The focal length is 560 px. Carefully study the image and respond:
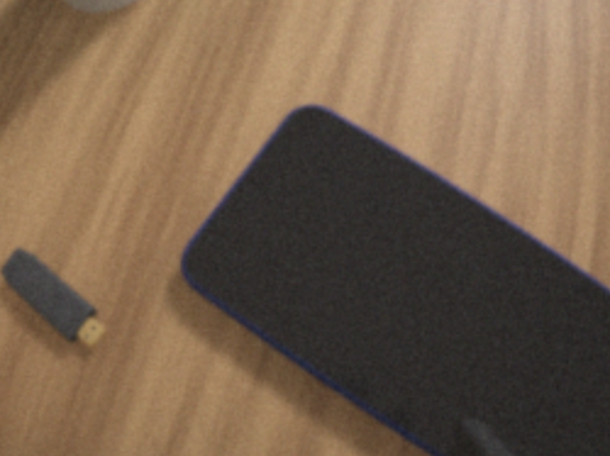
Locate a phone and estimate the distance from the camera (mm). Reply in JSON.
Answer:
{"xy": [428, 306], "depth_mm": 170}

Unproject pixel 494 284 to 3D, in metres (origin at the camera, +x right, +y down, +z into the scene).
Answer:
(0.060, 0.018, 0.171)

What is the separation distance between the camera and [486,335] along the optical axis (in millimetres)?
167

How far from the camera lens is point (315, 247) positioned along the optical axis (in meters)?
0.18

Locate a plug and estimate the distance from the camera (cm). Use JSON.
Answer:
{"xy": [52, 298], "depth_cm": 17.6}

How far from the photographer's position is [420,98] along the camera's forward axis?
0.658ft

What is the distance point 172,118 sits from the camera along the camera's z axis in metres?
0.20

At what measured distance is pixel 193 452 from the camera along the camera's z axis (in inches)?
6.55

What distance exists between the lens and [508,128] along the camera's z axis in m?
0.20

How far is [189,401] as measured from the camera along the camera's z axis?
0.562 feet

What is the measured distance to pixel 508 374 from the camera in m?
0.16
